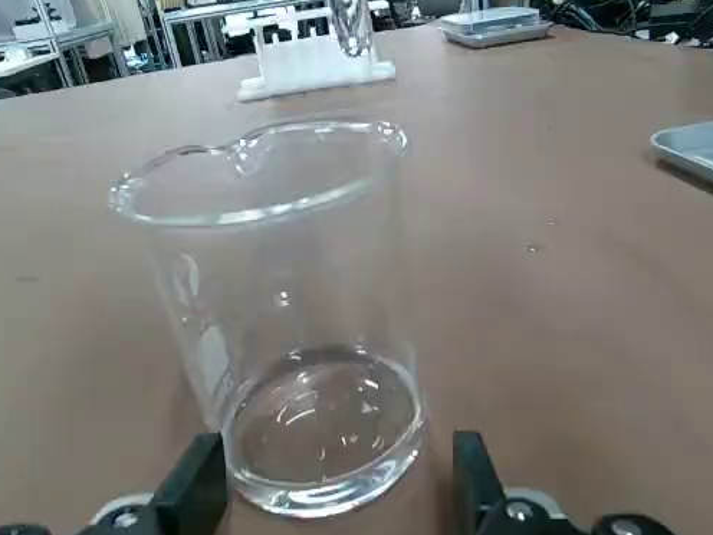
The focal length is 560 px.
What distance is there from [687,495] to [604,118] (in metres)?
0.386

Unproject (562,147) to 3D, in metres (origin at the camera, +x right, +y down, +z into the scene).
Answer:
(0.157, -0.091, 0.414)

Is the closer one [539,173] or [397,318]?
[397,318]

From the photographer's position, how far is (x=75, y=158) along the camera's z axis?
2.007 ft

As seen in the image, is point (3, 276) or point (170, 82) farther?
point (170, 82)

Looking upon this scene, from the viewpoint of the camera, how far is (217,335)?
0.558ft

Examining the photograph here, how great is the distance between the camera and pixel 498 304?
0.247m

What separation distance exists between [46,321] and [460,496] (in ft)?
0.808

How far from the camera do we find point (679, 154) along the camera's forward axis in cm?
33.4

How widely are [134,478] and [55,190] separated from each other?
0.405m

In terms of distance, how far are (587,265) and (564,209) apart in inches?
2.66

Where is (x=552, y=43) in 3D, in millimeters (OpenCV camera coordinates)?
(303, -346, 837)

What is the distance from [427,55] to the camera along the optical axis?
907 mm

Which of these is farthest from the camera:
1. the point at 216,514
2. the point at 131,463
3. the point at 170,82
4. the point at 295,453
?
the point at 170,82

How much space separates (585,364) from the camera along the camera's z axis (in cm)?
20.3

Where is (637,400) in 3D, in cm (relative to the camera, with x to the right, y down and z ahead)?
(9.4, 4.5, 18.4)

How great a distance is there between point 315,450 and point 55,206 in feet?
1.305

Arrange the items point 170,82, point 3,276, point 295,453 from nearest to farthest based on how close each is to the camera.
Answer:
point 295,453
point 3,276
point 170,82

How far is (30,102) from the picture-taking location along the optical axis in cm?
110.5

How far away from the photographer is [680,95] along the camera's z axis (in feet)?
1.616

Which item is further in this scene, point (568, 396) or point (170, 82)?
point (170, 82)

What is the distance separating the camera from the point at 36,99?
3.664 feet

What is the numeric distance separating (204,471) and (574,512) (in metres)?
0.100
